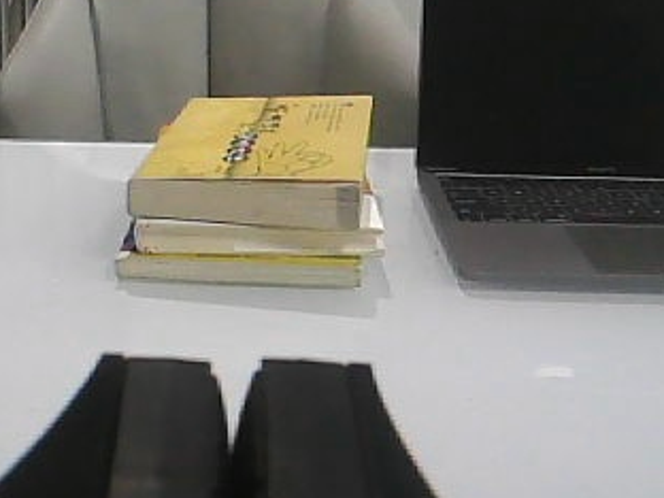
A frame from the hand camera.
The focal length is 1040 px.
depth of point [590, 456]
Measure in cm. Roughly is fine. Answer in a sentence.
The depth is 50 cm.

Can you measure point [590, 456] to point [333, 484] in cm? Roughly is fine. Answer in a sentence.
I'd say 43 cm.

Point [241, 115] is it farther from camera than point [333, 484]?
yes

